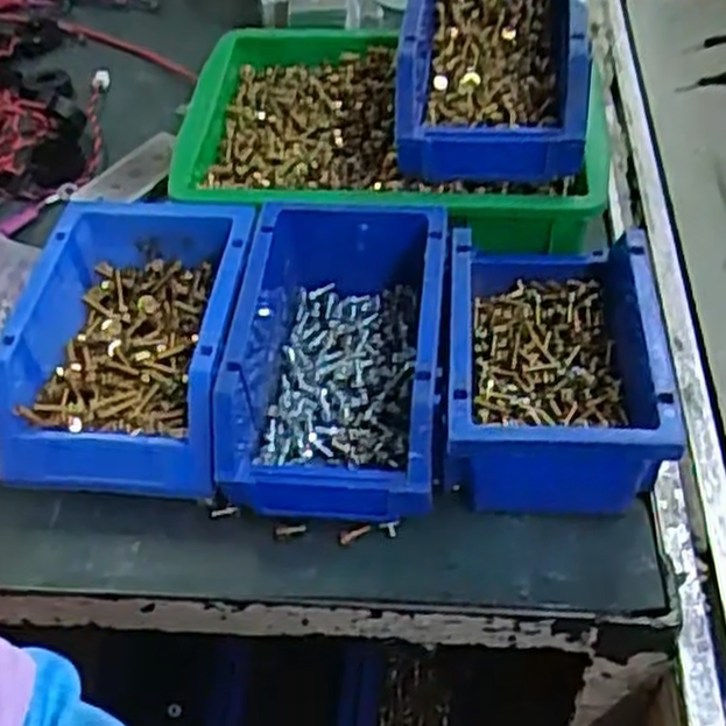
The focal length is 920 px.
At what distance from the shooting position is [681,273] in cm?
59.3

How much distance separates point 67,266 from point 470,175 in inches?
8.98

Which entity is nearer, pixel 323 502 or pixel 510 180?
pixel 323 502

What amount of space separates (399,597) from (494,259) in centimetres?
20.3

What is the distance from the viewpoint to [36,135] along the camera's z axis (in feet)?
2.126

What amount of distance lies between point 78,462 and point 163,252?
0.139 m

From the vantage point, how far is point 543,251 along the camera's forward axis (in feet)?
1.734

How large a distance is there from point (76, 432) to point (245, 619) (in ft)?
0.402

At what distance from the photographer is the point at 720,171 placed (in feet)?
2.132

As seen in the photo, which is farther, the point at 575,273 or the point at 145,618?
the point at 575,273

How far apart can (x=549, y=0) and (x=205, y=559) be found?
39.7 cm

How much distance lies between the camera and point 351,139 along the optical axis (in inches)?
23.10

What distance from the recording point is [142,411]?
463 mm

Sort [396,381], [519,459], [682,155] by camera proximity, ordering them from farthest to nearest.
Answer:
[682,155], [396,381], [519,459]

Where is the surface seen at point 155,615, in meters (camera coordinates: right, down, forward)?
(-0.100, 0.122, 0.445)

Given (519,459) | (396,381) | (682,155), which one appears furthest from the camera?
(682,155)

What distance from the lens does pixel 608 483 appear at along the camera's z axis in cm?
42.3

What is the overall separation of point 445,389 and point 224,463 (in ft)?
0.359

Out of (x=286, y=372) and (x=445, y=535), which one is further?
(x=286, y=372)

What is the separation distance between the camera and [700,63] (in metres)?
0.641

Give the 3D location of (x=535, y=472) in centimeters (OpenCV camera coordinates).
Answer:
(7.9, 5.0, 41.9)

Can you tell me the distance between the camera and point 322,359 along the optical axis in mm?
512

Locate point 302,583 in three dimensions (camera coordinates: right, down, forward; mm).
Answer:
(-29, 104, 434)
